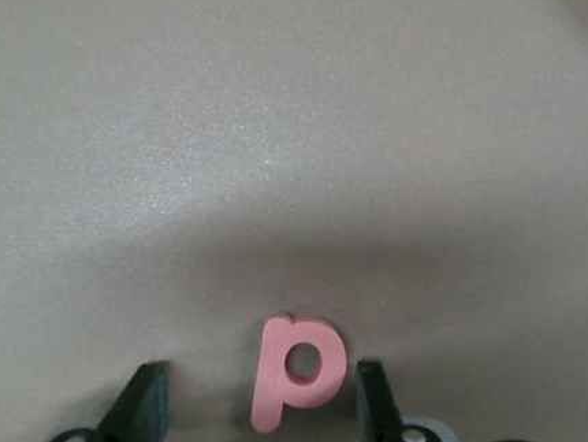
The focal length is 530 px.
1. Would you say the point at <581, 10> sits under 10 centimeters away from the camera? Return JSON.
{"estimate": false}
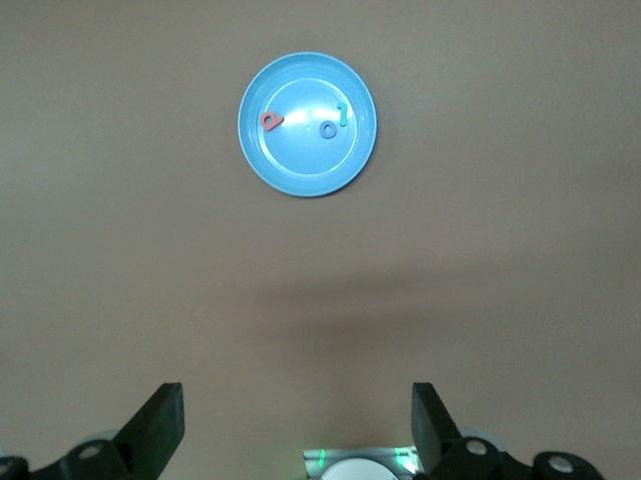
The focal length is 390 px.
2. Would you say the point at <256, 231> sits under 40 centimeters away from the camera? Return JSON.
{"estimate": false}
